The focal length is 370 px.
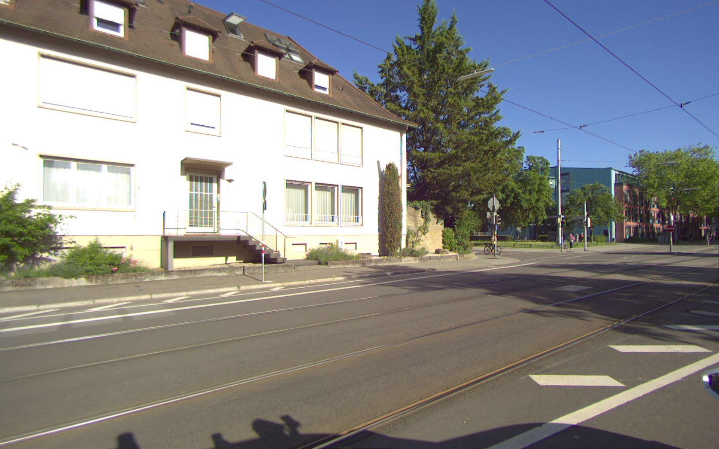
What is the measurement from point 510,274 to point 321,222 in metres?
9.13

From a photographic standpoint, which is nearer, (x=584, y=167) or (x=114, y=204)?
(x=114, y=204)

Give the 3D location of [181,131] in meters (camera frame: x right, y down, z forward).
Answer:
(-7.01, -3.56, 14.24)

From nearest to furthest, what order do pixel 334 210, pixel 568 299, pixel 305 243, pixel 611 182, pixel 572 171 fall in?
1. pixel 568 299
2. pixel 305 243
3. pixel 334 210
4. pixel 611 182
5. pixel 572 171

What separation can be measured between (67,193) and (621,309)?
15.8 metres

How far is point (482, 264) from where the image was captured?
58.9 feet

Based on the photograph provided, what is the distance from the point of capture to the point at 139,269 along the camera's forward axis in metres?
11.9

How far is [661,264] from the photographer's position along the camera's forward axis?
16083 mm

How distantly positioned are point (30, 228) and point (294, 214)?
9463 millimetres

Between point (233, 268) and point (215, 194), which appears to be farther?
point (215, 194)

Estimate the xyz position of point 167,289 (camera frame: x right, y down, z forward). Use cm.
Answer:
(-537, 164, 1017)

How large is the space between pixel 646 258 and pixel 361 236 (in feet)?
50.2

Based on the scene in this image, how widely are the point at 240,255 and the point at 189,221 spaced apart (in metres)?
2.41

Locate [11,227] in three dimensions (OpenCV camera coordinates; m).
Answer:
(-9.50, 0.01, 10.00)

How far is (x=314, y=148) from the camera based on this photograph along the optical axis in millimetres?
18008

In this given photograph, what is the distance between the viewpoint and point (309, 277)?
12653 millimetres

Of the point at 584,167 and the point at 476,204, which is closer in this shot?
the point at 476,204

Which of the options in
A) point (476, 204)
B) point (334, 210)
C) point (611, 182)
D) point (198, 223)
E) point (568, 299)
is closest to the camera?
point (568, 299)

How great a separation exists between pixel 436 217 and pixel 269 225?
12348 millimetres

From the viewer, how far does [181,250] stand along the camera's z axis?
14.2 m

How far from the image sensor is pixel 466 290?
9348 millimetres

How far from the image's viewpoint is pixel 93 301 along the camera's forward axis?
8.88 metres

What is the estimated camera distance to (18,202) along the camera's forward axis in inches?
444
